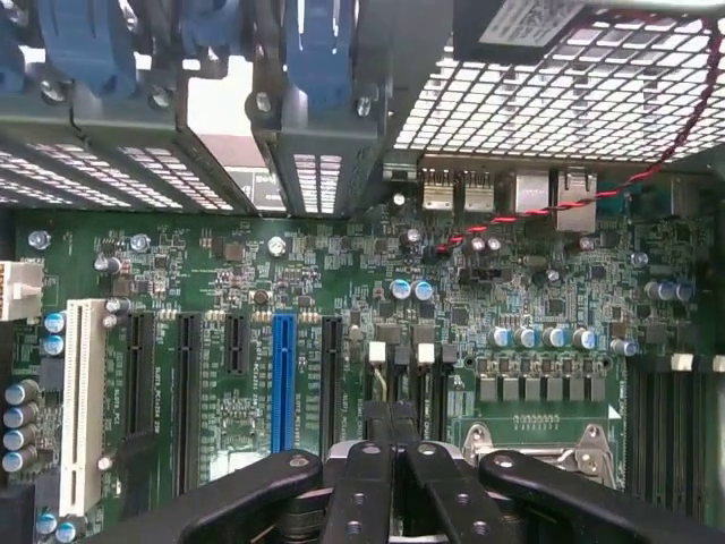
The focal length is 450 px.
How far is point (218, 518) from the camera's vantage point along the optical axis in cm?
8.0

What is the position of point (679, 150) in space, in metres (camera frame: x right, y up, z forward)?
(0.116, 0.047, 0.161)

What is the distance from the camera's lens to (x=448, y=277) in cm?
20.4

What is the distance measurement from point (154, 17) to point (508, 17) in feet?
0.18

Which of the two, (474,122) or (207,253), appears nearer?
(474,122)

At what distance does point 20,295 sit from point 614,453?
26.5cm

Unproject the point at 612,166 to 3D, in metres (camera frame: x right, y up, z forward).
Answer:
(0.099, 0.044, 0.175)

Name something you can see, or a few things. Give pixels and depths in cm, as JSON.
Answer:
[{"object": "motherboard", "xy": [227, 294], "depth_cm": 19.6}]

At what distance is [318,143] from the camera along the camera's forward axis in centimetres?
9.8

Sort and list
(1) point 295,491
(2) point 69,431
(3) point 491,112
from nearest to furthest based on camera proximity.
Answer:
1. (1) point 295,491
2. (3) point 491,112
3. (2) point 69,431

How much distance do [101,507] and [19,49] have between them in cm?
18.6

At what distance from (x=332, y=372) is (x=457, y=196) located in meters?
0.09

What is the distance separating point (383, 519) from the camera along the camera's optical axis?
0.07 m

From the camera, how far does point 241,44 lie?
0.08 meters

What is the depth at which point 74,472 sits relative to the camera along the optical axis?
6.97 inches

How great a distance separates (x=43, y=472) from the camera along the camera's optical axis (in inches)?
7.32

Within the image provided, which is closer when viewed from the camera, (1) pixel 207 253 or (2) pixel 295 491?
(2) pixel 295 491

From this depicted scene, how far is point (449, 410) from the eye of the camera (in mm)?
202
